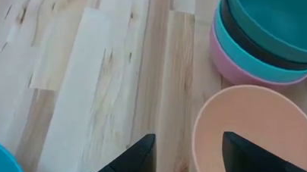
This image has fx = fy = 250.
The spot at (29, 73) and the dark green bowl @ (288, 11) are 365 millimetres apart.
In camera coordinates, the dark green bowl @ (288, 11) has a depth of 346 millimetres.
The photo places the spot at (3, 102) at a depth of 305 millimetres.
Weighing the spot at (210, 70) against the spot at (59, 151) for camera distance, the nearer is the spot at (59, 151).
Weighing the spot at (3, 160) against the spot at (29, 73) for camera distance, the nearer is the spot at (3, 160).
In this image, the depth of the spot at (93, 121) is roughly 309 millimetres.
